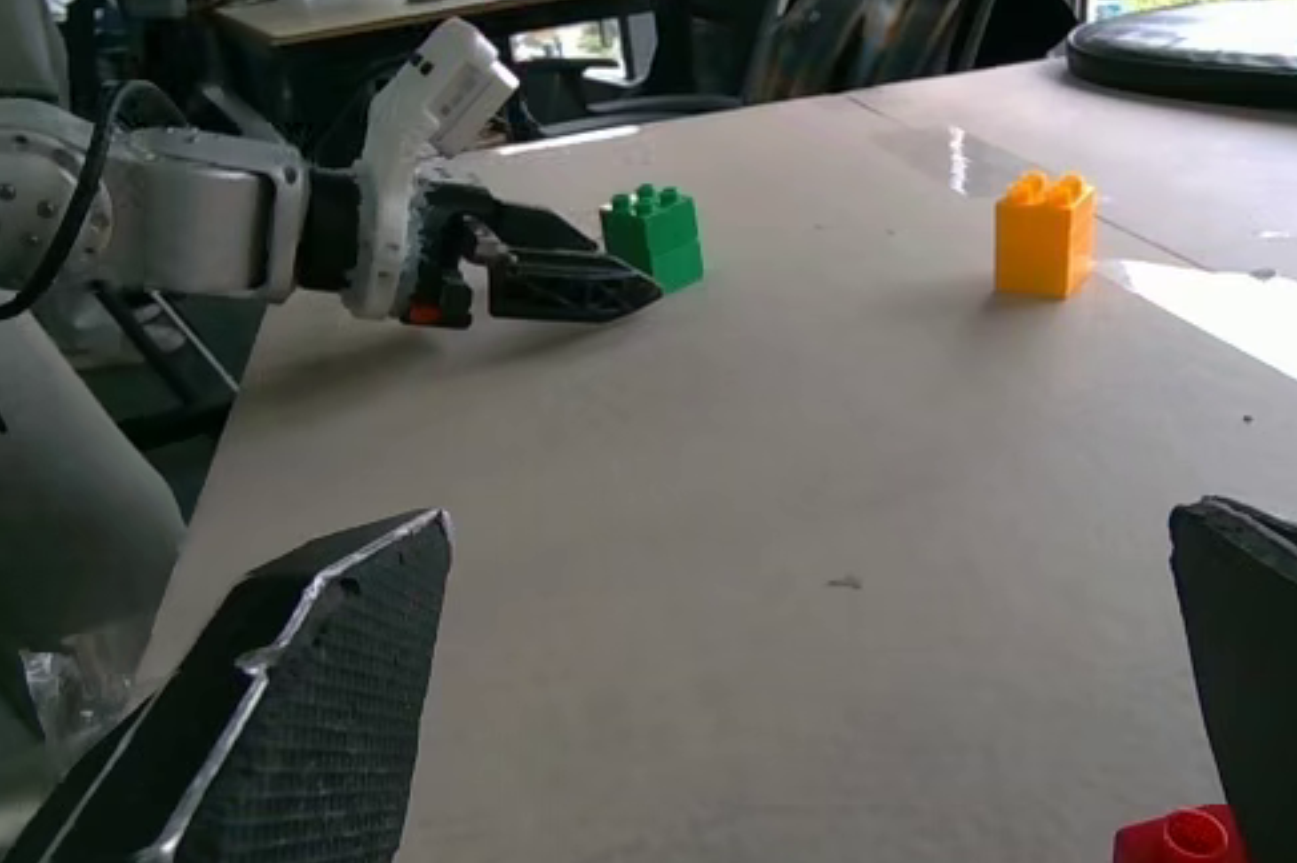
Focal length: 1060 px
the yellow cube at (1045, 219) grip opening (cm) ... 3.9
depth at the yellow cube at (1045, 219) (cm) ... 40.7
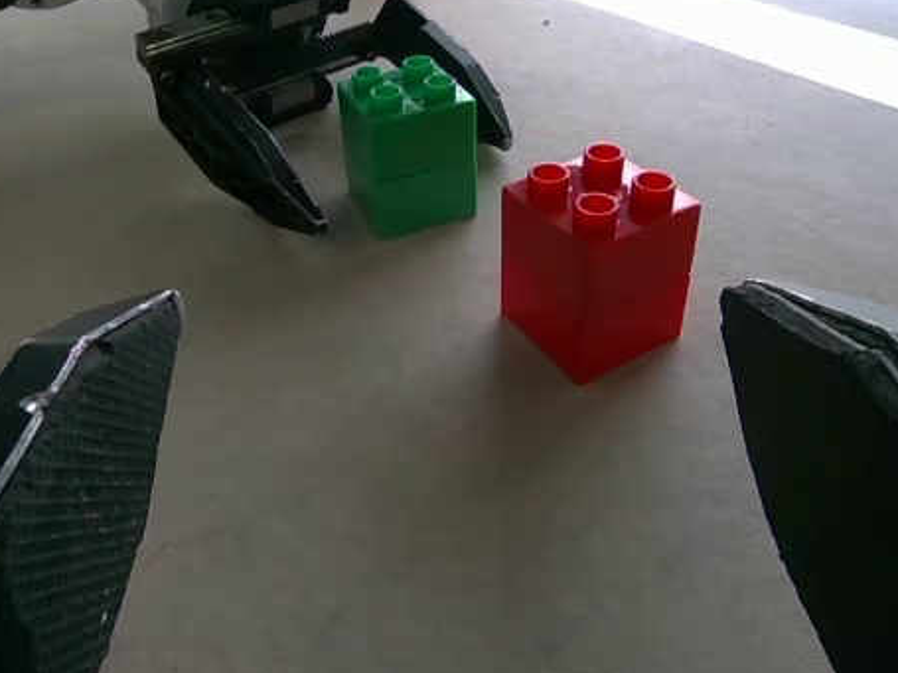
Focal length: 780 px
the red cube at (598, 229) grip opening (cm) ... 4.1
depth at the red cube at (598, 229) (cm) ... 15.9
